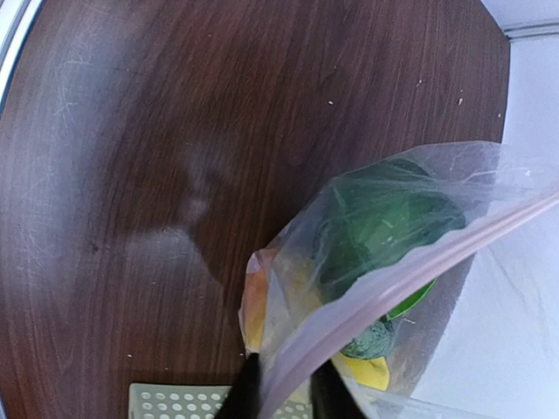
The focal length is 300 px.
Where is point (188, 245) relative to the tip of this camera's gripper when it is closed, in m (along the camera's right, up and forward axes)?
(-0.085, 0.021, 0.155)

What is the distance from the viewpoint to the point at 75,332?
21.0 cm

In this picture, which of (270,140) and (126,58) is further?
(270,140)

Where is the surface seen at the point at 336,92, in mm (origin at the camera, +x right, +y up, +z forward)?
(54, 117, 282)

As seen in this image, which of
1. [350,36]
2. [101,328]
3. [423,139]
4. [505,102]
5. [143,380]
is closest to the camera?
[101,328]

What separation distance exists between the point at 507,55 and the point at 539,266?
1.430 ft

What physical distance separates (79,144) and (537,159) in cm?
68.6

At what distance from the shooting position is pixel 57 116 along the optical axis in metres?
0.177

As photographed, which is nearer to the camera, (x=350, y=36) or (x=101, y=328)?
(x=101, y=328)

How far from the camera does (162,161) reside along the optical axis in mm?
224

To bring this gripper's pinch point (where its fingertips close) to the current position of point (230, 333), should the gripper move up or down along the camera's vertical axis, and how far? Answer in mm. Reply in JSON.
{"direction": "down", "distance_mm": 75}

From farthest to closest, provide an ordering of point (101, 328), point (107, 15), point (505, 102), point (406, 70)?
point (505, 102) → point (406, 70) → point (101, 328) → point (107, 15)

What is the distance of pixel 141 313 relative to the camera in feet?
0.780

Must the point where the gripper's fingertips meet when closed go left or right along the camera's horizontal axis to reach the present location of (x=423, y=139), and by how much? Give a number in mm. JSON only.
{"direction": "right", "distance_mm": 181}

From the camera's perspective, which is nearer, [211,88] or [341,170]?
[211,88]

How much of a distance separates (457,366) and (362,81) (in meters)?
0.556

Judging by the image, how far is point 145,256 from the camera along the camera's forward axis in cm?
23.2

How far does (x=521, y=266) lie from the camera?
417 mm

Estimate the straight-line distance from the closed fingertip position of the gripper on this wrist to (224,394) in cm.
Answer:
24.3

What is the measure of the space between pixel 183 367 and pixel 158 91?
0.265 m

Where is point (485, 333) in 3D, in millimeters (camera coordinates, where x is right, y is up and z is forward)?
(387, -241, 443)

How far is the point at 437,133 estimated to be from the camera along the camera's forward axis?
364mm

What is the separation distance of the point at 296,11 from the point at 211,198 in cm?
19.8

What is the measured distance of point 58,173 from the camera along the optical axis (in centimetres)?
18.6

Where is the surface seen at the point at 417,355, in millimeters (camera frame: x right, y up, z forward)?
(263, -290, 491)

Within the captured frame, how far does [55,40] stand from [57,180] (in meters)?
0.115

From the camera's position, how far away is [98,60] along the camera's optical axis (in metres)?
0.183
